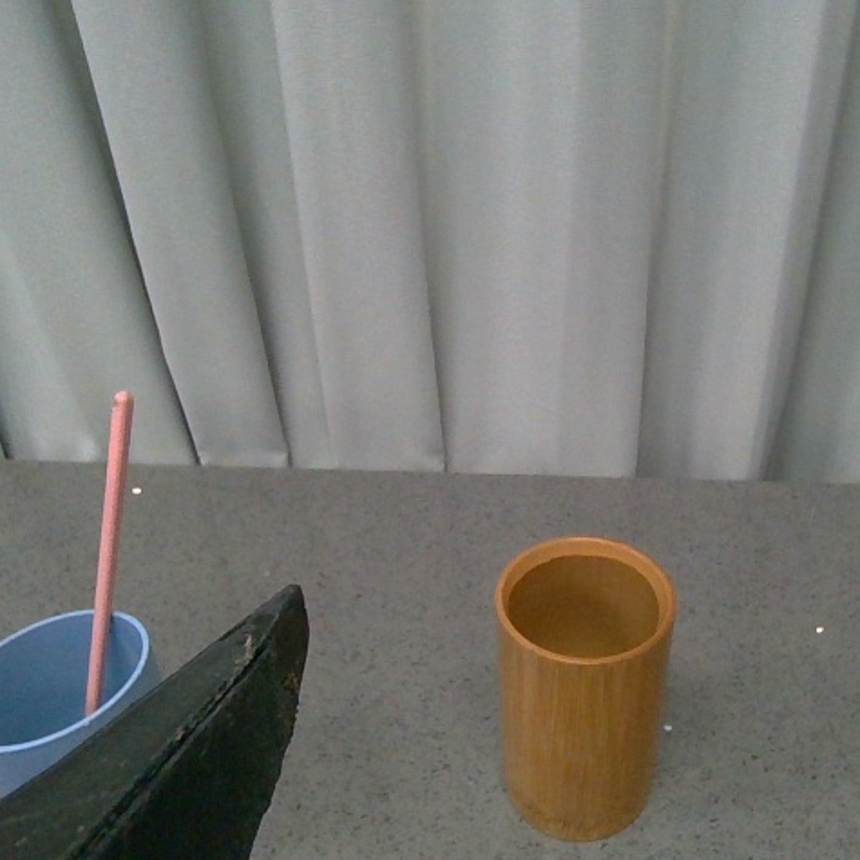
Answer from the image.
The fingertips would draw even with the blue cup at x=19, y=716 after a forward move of 15 cm.
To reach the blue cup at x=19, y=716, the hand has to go left.
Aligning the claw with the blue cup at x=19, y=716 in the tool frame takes 25 cm left and 21 cm down.
